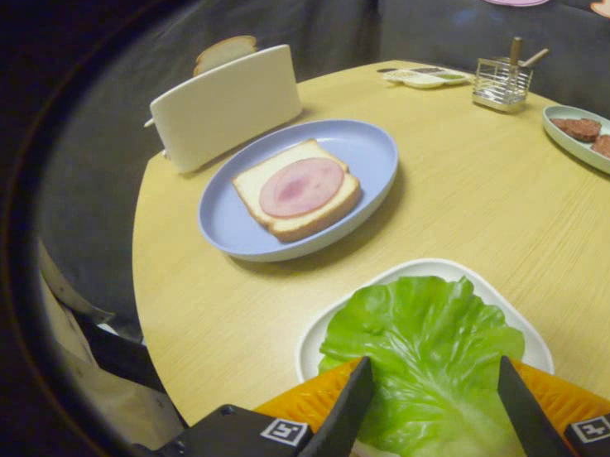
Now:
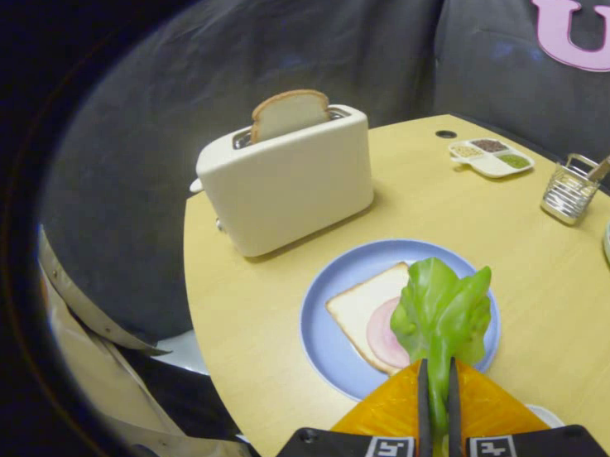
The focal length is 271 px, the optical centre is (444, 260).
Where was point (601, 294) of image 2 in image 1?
[543, 163]
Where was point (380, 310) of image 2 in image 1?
[278, 173]
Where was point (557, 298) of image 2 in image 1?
[485, 162]
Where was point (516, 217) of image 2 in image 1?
[448, 111]
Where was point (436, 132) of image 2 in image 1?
[377, 70]
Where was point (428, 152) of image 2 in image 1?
[365, 81]
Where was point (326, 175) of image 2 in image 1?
[253, 91]
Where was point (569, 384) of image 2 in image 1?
[507, 244]
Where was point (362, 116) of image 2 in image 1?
[284, 43]
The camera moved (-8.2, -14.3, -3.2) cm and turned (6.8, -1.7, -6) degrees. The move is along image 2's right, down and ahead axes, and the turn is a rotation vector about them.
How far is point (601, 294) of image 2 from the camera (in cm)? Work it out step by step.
Same point in image 1: (543, 163)
Lens distortion: too large to triangulate
Depth ≈ 34.0 cm
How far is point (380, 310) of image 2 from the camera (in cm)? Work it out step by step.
Same point in image 1: (278, 173)
Lens distortion: too large to triangulate
Depth ≈ 25.9 cm
